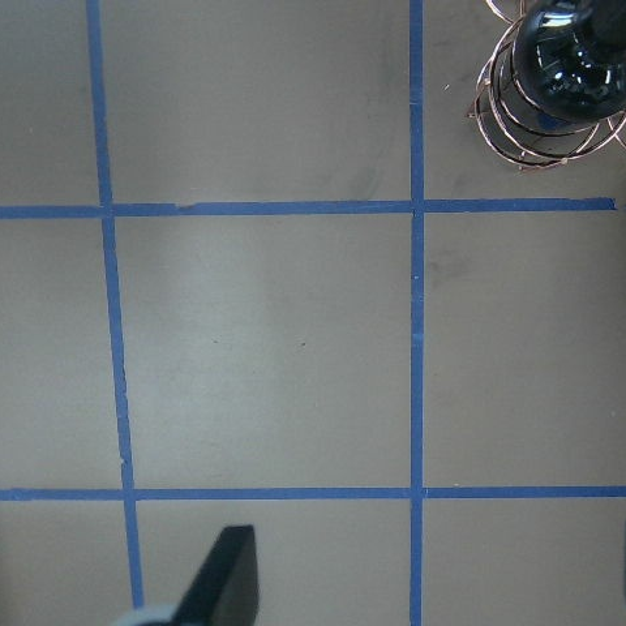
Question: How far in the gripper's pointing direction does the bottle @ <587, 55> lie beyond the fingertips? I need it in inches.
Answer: 5.3 in

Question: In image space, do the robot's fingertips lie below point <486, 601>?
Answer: no

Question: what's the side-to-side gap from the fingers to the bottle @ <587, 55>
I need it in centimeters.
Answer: right 7.8 cm

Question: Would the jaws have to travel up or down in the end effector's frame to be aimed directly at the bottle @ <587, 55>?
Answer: up

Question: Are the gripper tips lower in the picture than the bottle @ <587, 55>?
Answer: yes

